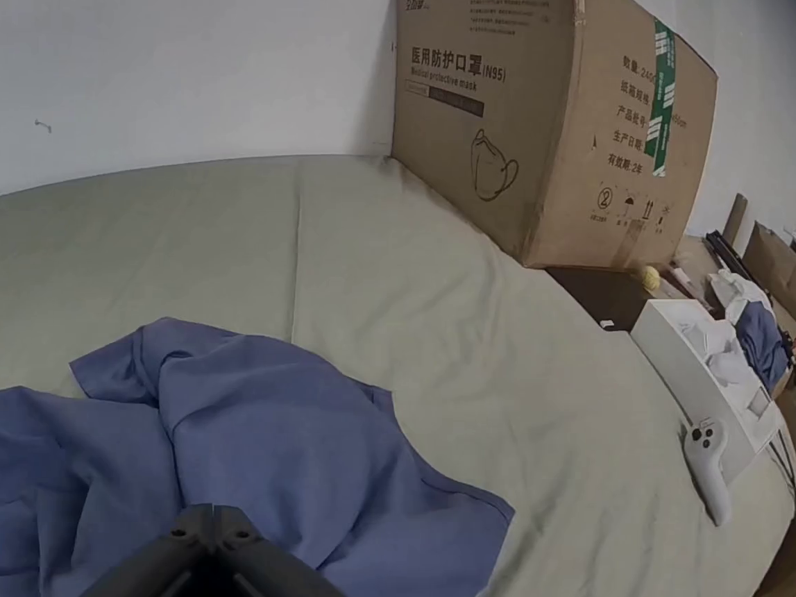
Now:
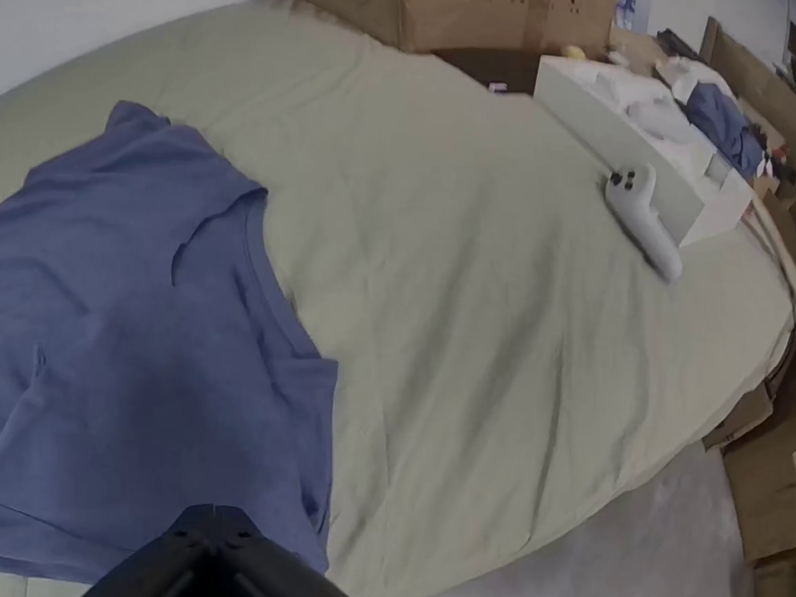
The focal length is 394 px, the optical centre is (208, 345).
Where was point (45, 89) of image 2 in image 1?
[137, 194]
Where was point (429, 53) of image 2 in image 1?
[543, 270]
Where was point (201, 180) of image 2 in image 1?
[381, 411]
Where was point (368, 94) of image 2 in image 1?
[510, 323]
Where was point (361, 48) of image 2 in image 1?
[486, 255]
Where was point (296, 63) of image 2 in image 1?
[432, 261]
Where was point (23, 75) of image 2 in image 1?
[109, 166]
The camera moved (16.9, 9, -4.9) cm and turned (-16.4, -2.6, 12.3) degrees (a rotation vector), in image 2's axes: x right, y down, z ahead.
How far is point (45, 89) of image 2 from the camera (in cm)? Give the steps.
In image 1: (137, 194)
Lens distortion: too large to triangulate
Estimated depth ≈ 73.4 cm
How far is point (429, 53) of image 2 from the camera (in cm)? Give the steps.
In image 1: (543, 270)
Lens distortion: too large to triangulate
Estimated depth ≈ 43.6 cm
